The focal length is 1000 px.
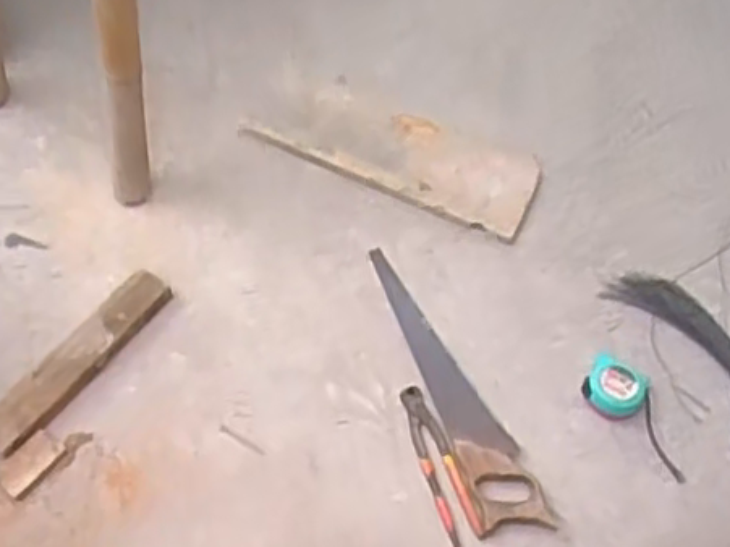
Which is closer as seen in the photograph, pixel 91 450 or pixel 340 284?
pixel 91 450

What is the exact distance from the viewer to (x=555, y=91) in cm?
169.9

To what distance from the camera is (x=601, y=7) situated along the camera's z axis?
1.826 meters

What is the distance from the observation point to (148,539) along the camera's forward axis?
1.297 meters

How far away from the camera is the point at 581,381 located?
1379 millimetres

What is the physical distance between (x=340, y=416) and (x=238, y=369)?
0.162m

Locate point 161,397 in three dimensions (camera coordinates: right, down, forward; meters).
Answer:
(-0.281, 0.171, 1.387)

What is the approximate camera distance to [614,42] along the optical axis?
5.807ft

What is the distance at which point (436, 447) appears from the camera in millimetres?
1329

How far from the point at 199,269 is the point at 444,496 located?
1.627 feet

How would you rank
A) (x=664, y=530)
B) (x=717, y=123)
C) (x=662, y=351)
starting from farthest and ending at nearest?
(x=717, y=123) > (x=662, y=351) > (x=664, y=530)

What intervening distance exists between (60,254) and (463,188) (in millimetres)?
614

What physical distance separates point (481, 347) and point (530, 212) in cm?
24.7

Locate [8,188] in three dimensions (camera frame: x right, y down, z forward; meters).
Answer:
(-0.539, -0.129, 1.528)

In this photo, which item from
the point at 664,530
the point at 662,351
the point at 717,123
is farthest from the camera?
the point at 717,123

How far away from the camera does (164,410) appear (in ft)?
4.531

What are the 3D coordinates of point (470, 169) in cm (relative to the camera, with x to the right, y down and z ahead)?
(16.5, -16.4, 157.5)

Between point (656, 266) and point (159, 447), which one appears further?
point (656, 266)

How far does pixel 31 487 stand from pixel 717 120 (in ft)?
3.910

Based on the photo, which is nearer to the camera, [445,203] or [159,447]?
[159,447]

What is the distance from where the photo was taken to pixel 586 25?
1.800 meters

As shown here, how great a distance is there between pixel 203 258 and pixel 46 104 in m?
0.380

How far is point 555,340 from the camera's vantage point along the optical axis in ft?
4.729
